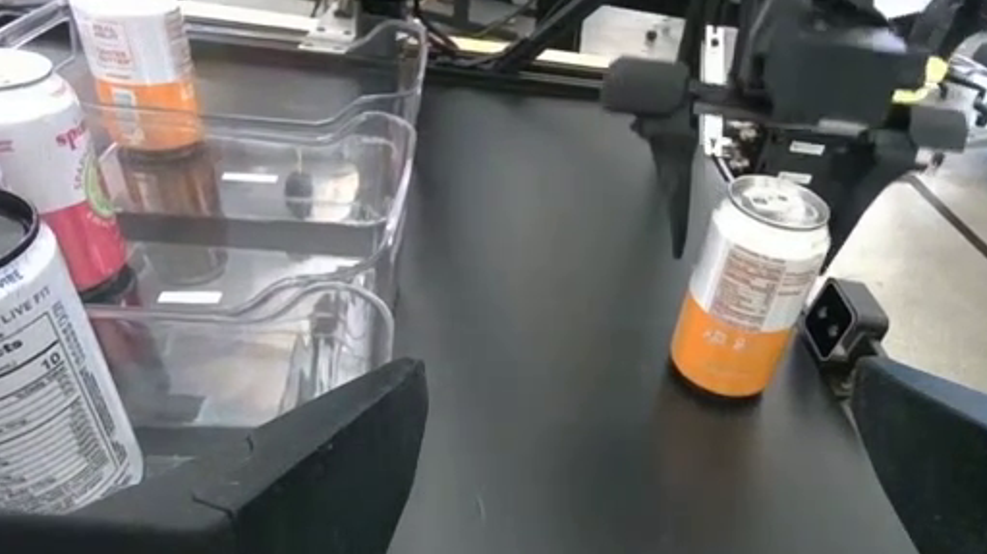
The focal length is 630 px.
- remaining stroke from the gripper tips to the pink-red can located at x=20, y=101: 20.6 centimeters.
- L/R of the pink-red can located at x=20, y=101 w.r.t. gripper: Left.
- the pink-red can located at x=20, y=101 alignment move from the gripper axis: Left: 27.7 centimeters and up: 3.6 centimeters.
